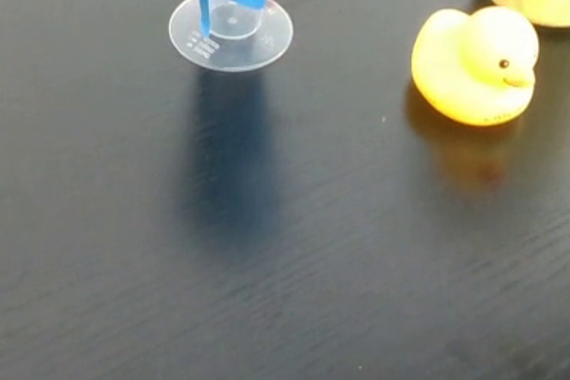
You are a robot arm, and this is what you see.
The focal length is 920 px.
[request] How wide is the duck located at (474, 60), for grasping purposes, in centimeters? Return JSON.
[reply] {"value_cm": 5}
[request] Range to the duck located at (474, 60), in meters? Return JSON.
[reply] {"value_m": 0.35}
